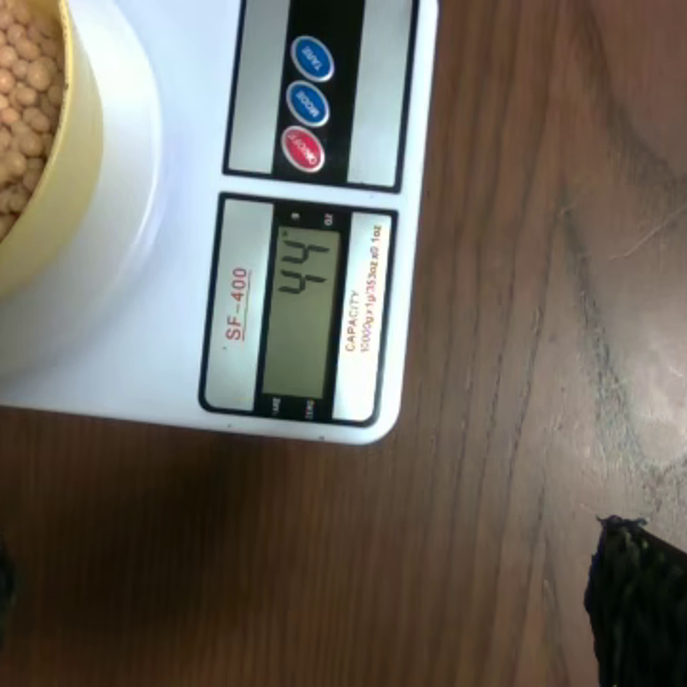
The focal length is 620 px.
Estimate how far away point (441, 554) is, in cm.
20.2
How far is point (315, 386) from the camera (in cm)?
19.4
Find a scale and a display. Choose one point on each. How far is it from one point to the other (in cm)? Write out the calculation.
Scale: at (210, 317), depth ≈ 19.5 cm
Display: at (308, 247), depth ≈ 19.6 cm
Difference in the image plane ≈ 3.8 cm
Depth difference = 19.6 - 19.5 = 0.1 cm
Straight-line distance = √(difference in the image plane² + depth difference²) = √(3.8² + 0.1²) = 3.8 cm
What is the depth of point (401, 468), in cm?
20.5
